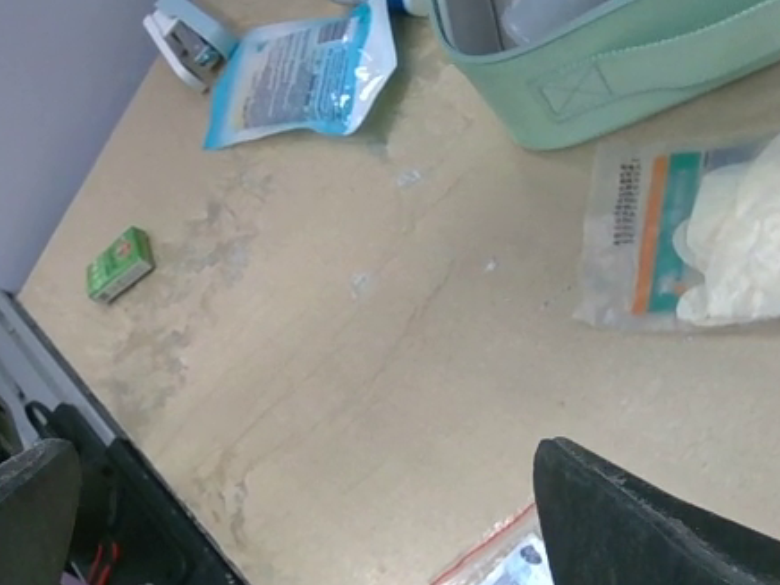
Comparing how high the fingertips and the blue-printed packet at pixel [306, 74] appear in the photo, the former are lower.
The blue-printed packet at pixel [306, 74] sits 16.8 inches from the gripper's fingertips.
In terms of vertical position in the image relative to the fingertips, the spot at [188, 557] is further down.
